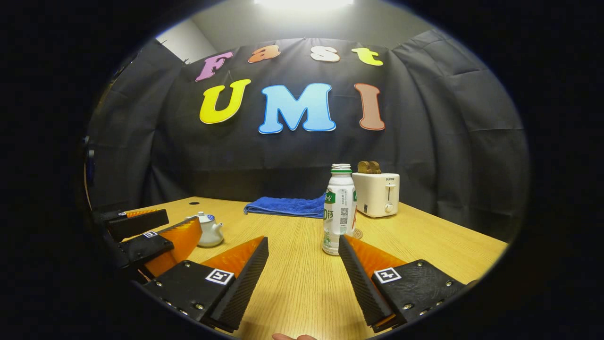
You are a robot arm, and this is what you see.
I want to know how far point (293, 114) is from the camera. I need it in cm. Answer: Estimated at 64.0 cm.
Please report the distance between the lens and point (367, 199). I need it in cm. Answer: Looks like 46.7 cm.
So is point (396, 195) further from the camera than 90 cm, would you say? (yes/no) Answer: no
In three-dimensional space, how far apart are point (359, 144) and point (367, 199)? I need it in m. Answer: Close to 0.318 m.
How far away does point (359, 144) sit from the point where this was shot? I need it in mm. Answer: 652 mm, roughly.
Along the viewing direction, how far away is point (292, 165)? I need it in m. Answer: Depth: 0.662 m.
